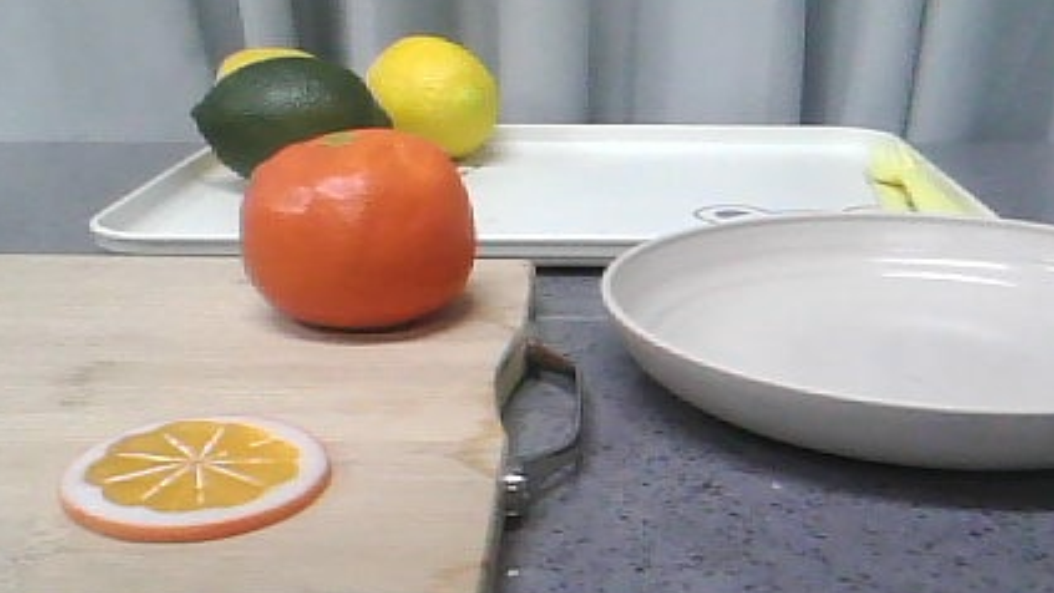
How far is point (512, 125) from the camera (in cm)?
73.6
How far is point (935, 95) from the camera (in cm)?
75.2
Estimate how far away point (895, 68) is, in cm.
74.4
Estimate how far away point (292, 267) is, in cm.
35.0
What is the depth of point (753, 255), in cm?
45.3
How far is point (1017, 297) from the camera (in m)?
0.436
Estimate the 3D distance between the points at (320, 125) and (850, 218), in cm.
26.1
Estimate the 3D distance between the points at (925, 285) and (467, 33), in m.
0.490
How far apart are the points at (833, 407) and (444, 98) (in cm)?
41.7
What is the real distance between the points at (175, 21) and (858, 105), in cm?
41.4
